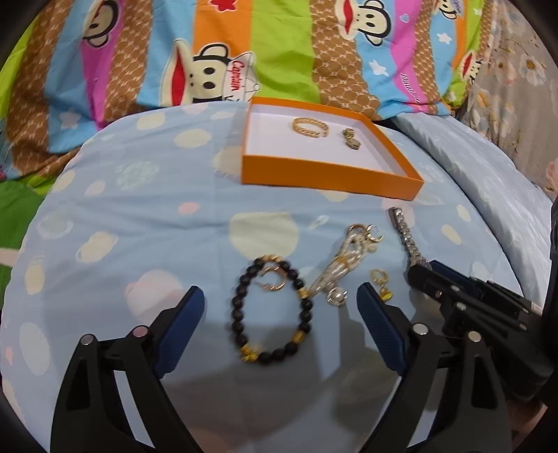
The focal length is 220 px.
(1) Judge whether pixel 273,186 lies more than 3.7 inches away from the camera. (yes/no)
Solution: Yes.
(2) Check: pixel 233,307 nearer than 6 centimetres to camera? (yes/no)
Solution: No.
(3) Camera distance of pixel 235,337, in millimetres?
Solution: Approx. 113 millimetres.
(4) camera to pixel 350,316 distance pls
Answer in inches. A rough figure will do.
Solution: Approx. 5 inches.
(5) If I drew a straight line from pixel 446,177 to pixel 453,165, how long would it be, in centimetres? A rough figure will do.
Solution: Approx. 3 centimetres.
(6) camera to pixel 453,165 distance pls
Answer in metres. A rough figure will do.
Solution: Approx. 0.30 metres.
